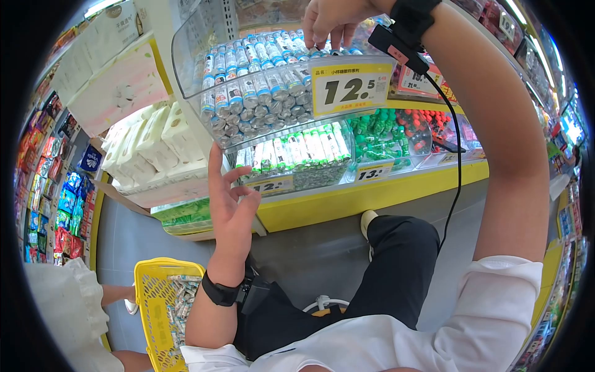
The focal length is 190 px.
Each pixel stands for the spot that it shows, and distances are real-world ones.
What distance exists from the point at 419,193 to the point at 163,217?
3.823 ft

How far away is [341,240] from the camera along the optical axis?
0.833m

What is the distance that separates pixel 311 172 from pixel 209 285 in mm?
294

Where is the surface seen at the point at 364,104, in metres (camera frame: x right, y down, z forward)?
(0.072, -0.105, 0.201)

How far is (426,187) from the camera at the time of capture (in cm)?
87.9

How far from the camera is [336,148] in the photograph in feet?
1.287

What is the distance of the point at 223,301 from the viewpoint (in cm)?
21.6

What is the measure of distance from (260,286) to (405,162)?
504mm

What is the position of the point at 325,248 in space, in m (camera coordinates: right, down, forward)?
(0.090, 0.246, 0.812)

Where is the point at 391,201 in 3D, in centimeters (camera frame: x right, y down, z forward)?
(42.3, 4.1, 85.4)

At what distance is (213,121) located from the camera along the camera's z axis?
175 millimetres

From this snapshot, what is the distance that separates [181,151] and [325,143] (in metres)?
0.296

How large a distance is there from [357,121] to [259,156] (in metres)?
0.317

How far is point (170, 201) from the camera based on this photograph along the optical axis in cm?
41.4

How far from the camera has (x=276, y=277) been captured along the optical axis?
2.474 ft

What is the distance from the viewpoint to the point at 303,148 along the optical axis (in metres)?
0.386

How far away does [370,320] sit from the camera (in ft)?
0.822
